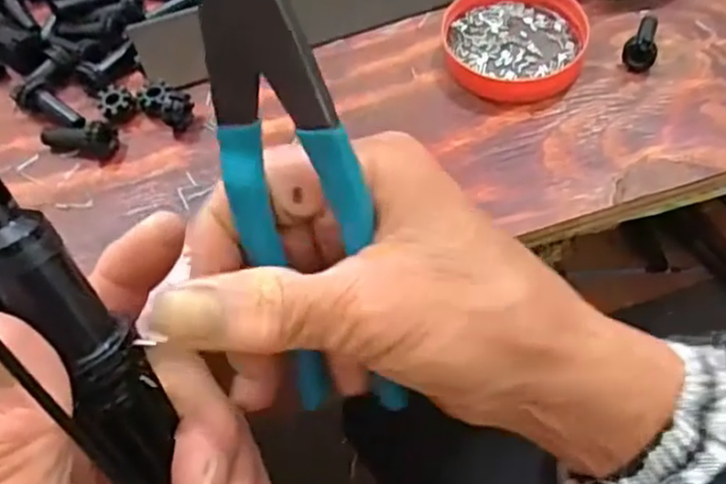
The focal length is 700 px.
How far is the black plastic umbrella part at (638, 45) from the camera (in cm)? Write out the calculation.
Edge pixels: (657, 19), (625, 67)
Actual span ≈ 3.3 cm
Apparent span = √((657 - 625)² + (67 - 19)²) = 58 px
Depth = focal length × actual span / apparent span = 700 × 3.3 / 58 = 39.8 cm
